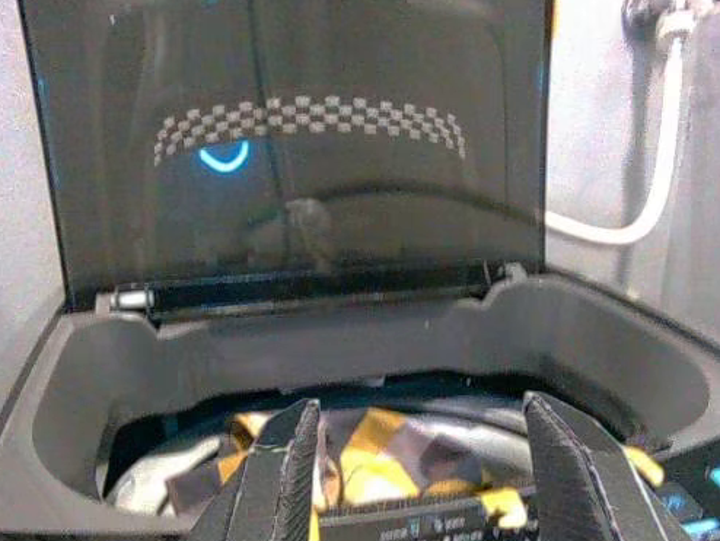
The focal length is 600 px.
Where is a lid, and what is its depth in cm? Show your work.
Location: (327, 136)
Opposite edges: (45, 150), (544, 150)
Apparent size = 544 - 45 = 499 px
Actual size ≈ 41.3 cm
Depth = focal length * actual size / apparent size = 600 * 41.3 / 499 = 49.7 cm
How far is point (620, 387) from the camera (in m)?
0.45
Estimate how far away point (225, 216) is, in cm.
49.3
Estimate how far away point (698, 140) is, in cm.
77.0
